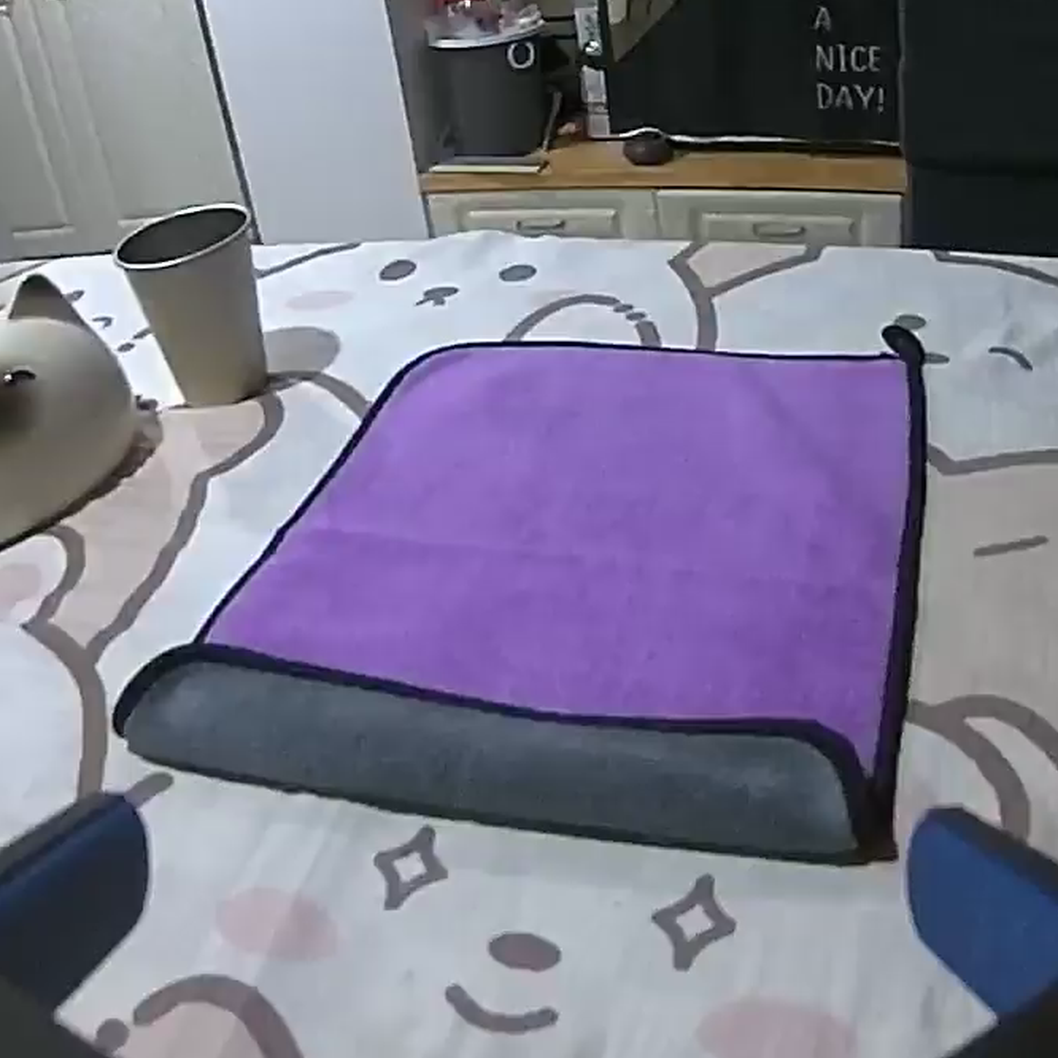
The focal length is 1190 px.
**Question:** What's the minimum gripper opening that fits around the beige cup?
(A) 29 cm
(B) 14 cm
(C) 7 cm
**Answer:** C

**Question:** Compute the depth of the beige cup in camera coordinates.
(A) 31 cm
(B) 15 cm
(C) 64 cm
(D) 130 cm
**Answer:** C

